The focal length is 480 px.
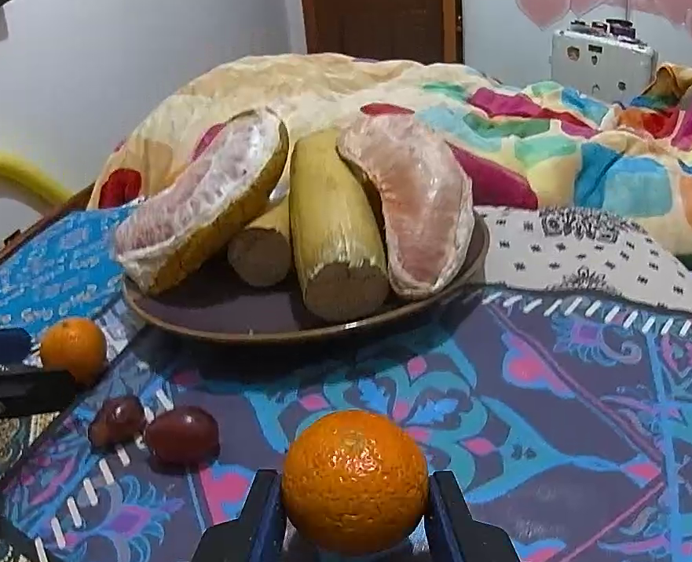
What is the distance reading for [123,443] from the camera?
0.543 feet

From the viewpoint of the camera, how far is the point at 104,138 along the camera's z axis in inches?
58.81

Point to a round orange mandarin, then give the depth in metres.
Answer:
(355,481), 0.099 metres

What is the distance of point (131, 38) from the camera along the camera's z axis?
59.91 inches

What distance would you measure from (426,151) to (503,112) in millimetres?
754

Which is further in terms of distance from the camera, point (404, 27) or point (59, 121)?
point (404, 27)

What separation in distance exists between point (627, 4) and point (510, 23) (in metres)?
0.511

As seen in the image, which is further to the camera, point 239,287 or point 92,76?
point 92,76

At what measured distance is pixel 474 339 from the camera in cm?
20.1

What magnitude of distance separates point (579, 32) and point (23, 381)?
1.841m

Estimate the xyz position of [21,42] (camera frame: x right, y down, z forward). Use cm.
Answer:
(-94.3, -76.4, 108.3)

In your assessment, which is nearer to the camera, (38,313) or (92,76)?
(38,313)

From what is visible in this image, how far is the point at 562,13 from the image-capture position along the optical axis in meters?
1.628

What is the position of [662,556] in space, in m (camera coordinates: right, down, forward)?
(0.097, 0.078, 0.106)

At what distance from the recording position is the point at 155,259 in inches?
8.74

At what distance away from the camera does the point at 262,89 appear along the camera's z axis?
752 millimetres

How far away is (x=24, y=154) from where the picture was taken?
3.893 feet

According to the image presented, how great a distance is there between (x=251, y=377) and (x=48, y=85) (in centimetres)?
151.3

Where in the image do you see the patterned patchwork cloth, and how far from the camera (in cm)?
(601, 399), 16.6 cm
